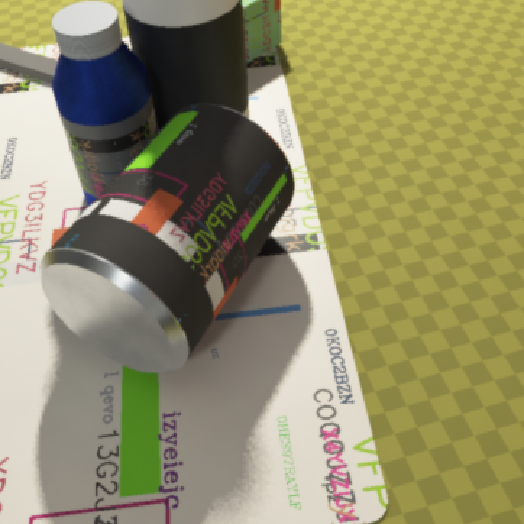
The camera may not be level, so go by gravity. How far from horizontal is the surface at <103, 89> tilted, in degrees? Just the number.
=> 64
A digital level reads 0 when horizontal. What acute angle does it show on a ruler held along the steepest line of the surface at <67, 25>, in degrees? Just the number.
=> 1
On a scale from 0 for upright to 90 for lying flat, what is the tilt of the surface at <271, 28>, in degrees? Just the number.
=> 0
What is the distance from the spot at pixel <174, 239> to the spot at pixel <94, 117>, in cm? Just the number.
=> 8.9
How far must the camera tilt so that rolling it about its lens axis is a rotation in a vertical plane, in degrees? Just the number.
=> 50
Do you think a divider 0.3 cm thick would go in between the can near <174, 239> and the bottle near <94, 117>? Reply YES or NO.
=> YES
